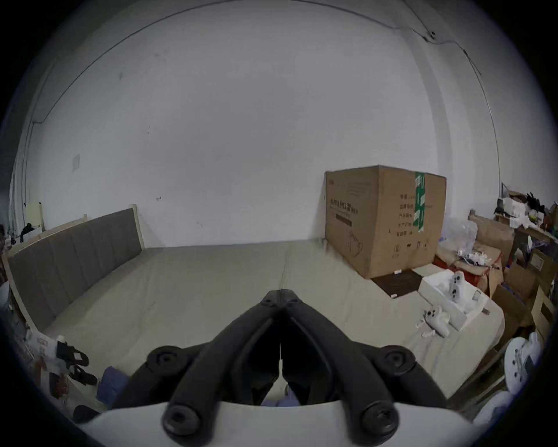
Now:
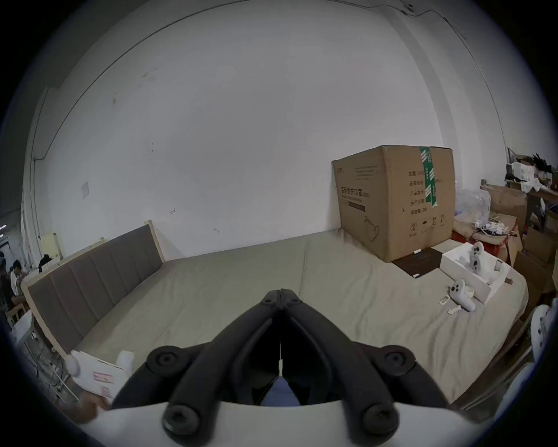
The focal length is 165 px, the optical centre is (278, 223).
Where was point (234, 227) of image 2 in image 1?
[218, 223]
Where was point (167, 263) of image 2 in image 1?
[146, 250]
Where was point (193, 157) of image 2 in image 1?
[188, 146]
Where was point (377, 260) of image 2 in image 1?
[356, 275]
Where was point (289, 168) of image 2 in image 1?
[282, 172]
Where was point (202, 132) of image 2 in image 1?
[201, 122]
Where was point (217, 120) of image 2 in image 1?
[218, 113]
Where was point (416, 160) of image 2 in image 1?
[409, 184]
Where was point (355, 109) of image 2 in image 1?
[356, 124]
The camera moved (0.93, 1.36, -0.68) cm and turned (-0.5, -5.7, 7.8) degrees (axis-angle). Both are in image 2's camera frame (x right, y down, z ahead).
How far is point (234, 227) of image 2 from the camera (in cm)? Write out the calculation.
In image 1: (218, 223)
Lens distortion: small
With the camera's turn undone = (218, 223) rotated by (0.5, 5.7, -7.8) degrees = (236, 228)
Shift in x = 236 - 234 = 2 px, too small to triangulate
Estimated depth ~ 119.3 cm
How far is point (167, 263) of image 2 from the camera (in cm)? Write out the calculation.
In image 1: (146, 250)
Lens distortion: too large to triangulate
Estimated depth ~ 116.8 cm
